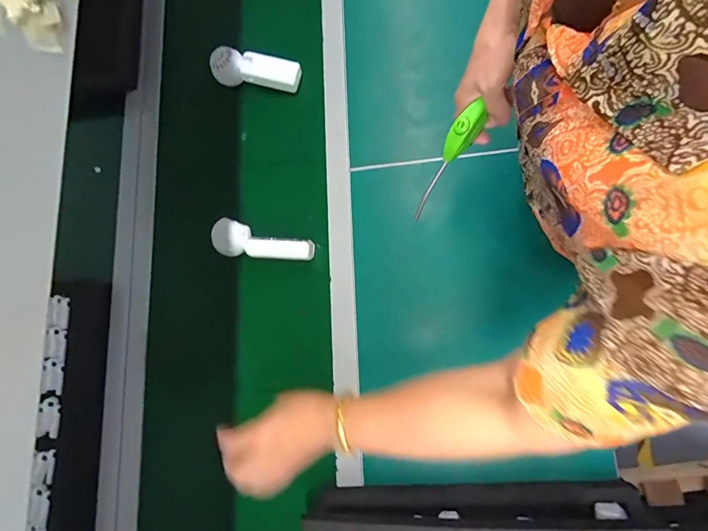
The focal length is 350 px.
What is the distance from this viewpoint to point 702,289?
13.0 centimetres

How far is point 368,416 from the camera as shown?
33.7 cm

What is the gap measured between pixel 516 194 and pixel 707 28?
1.518 feet

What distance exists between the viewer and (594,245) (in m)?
0.194

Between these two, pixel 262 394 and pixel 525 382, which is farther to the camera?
pixel 262 394

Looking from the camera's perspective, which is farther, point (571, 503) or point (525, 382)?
point (571, 503)

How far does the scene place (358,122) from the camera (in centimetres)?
63.2

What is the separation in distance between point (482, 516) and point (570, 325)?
409mm

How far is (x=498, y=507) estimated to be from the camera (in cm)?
48.4

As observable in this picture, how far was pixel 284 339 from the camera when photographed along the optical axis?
610 mm

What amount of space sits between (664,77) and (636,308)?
3.97 inches

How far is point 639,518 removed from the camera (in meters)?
0.419

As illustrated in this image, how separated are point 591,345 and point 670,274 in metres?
0.061

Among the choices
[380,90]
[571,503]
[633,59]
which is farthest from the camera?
[380,90]

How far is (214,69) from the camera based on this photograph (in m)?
0.655

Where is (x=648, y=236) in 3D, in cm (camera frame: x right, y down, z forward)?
(12.4, -1.2, 14.9)

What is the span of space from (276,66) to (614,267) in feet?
2.122

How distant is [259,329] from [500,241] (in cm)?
42.9

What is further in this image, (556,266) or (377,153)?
(377,153)

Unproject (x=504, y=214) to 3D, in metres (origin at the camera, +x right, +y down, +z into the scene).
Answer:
(0.246, -0.085, 0.580)

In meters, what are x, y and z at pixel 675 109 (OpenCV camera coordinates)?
(0.138, -0.067, 0.152)

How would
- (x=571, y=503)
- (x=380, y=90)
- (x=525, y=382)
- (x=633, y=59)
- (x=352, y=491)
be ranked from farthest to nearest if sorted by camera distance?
(x=380, y=90), (x=352, y=491), (x=571, y=503), (x=525, y=382), (x=633, y=59)

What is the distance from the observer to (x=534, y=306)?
53.5cm
